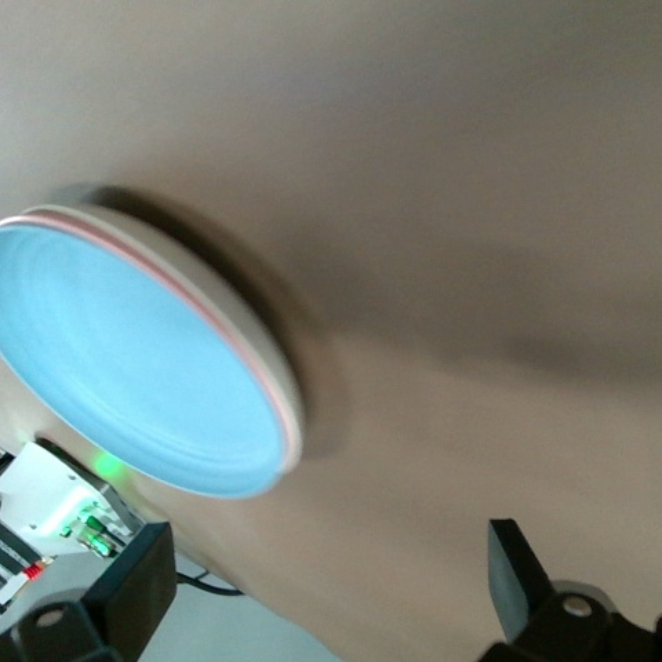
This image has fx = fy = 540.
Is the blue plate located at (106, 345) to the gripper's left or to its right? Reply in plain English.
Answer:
The blue plate located at (106, 345) lies to the gripper's left.
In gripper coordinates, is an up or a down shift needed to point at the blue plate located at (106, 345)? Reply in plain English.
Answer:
In the gripper frame, the vertical direction toward the blue plate located at (106, 345) is up.
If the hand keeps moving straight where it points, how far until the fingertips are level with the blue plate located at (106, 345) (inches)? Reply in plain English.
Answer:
The gripper's remaining advance to be level with the blue plate located at (106, 345) is 7.9 in.
